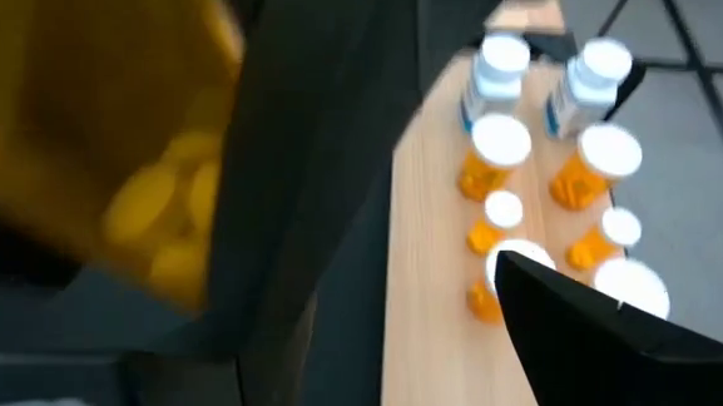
Input: Compute the depth of the spot at column 543, row 348 in camera coordinates.
Output: 8.2 centimetres.
Input: Please report the distance between the lens and the spot at column 395, row 345.
Output: 29.7 centimetres.
Input: Compare the depth of the spot at column 488, row 127 and the spot at column 295, row 351; which is closer to the camera?
Output: The spot at column 295, row 351.
Input: Would the spot at column 721, row 261 be more than 53 centimetres from the camera in this shot? Answer yes or no.
Output: Yes.
Input: Given 3.3 centimetres, is the spot at column 603, row 330 nearer the camera than that? Answer yes or no.
Output: No.
